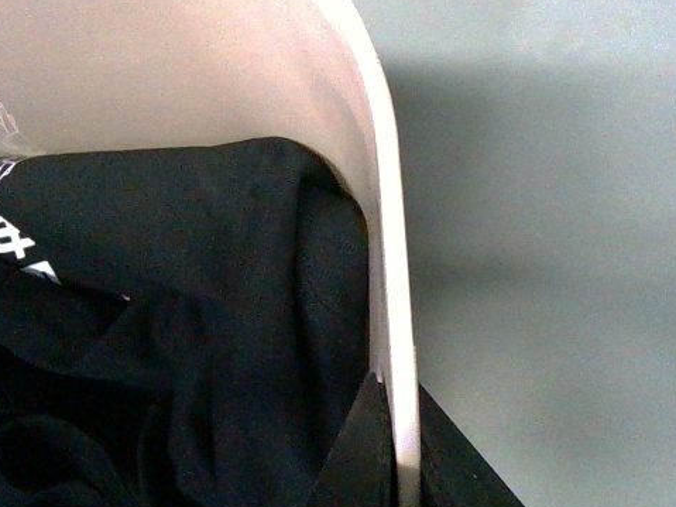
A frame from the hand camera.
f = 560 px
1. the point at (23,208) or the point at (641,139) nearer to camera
The point at (23,208).
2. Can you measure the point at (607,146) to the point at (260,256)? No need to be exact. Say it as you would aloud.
Twenty-three centimetres.
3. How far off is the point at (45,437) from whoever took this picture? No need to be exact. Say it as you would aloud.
Twenty-two centimetres.
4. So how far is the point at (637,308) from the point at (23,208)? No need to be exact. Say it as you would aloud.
Twenty-nine centimetres.
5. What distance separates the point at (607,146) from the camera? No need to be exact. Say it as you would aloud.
Thirty centimetres.
